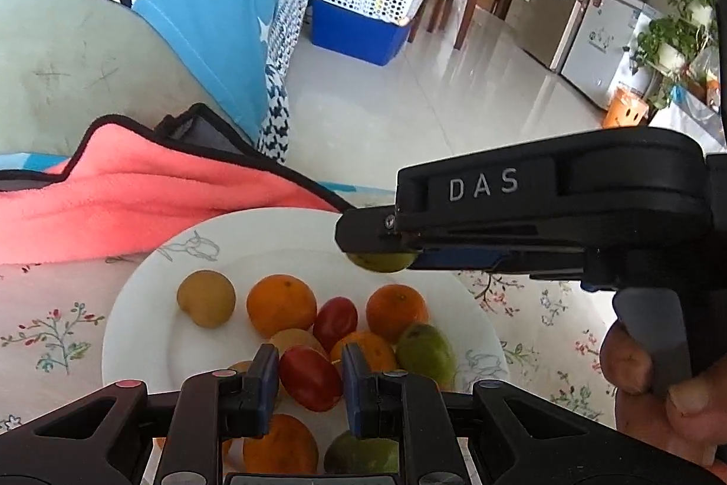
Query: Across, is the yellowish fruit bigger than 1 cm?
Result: yes
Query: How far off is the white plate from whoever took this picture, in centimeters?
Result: 20.1
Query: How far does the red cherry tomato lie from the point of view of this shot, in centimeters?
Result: 21.2
